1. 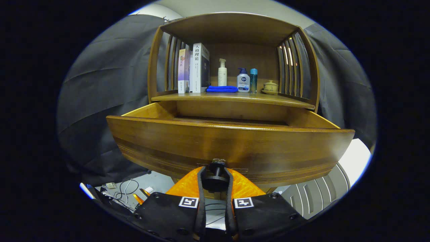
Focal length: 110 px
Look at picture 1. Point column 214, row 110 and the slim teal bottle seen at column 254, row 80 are 263 millimeters apart.
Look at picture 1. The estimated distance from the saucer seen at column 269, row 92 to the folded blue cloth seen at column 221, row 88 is 238 millimeters.
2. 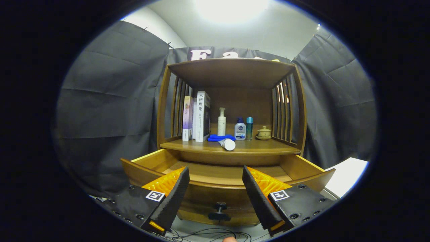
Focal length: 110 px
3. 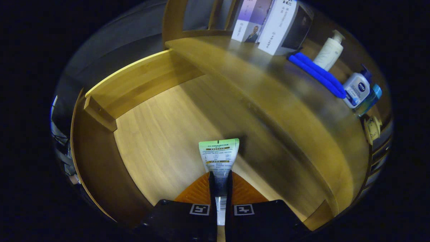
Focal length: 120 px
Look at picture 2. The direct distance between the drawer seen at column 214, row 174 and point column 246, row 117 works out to 445 millimeters.
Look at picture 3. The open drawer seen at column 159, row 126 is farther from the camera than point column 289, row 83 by 70 millimeters.
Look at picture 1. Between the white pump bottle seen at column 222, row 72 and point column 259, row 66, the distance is 245 millimeters.
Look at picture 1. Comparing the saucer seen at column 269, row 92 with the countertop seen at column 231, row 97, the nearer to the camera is the countertop.
